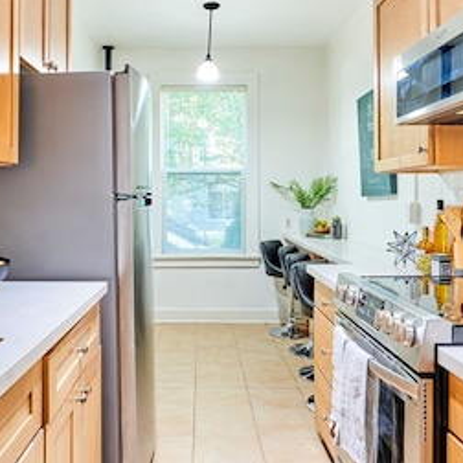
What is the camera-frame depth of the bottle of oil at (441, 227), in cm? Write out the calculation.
Opposite edges: (440, 199), (440, 253)
Real size across the line of sight ≈ 24.4 cm
Size in the image = 253 - 199 = 54 px
Focal length ≈ 530 px
Distance = focal length * real size / size in the image = 530 * 24.4 / 54 = 239.5 cm
